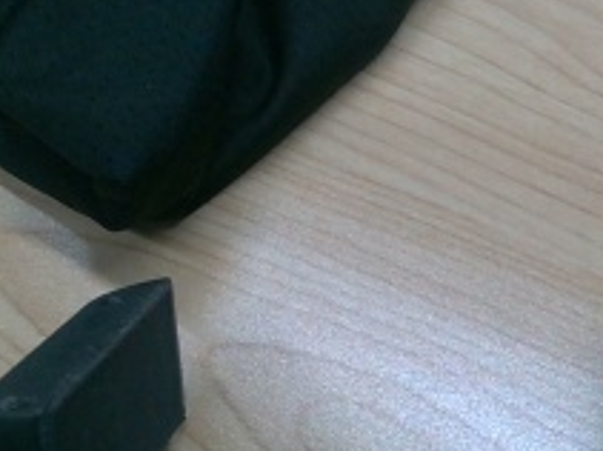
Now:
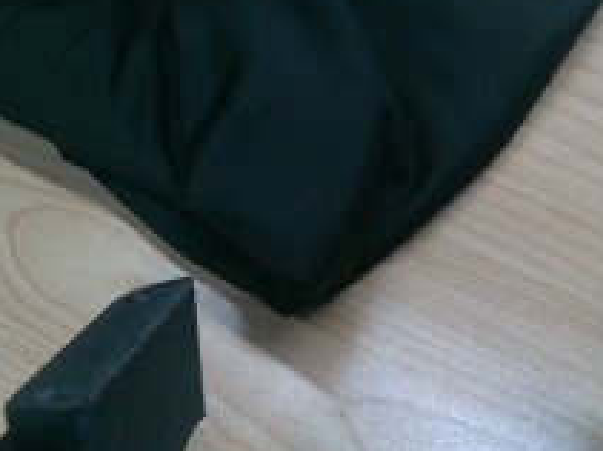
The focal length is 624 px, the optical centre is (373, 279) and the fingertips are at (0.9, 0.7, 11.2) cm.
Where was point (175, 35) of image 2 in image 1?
out of view
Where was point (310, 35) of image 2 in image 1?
out of view
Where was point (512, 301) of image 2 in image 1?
[399, 224]
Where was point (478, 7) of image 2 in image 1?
out of view
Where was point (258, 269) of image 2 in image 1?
[75, 173]
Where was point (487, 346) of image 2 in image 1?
[369, 277]
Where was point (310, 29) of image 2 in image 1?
out of view
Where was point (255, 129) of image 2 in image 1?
[74, 10]
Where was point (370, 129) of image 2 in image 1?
[218, 25]
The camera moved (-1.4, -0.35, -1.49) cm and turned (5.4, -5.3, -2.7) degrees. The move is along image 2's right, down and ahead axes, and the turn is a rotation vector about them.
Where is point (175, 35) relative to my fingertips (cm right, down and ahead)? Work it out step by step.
Match in image 1: out of view, so can't triangulate
Depth by eye ≈ 14.7 cm
Right of the camera = (x − centre x) × depth / focal length = (175 − 373) × 14.7 / 624 = -4.7 cm
Down from the camera = (y − centre y) × depth / focal length = (35 − 279) × 14.7 / 624 = -5.7 cm
Offset = (right, down, depth) − fingertips = (-4.7, -5.7, 14.7) − (0.9, 0.7, 11.2) = (-5.6, -6.4, 3.5) cm
Between the fingers? no
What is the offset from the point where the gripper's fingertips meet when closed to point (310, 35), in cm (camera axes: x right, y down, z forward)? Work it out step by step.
Match in image 1: out of view, so can't triangulate
Depth by eye ≈ 14.4 cm
Right of the camera = (x − centre x) × depth / focal length = (310 − 373) × 14.4 / 624 = -1.5 cm
Down from the camera = (y − centre y) × depth / focal length = (35 − 279) × 14.4 / 624 = -5.6 cm
Offset = (right, down, depth) − fingertips = (-1.5, -5.6, 14.4) − (0.9, 0.7, 11.2) = (-2.4, -6.3, 3.2) cm
Between the fingers? no
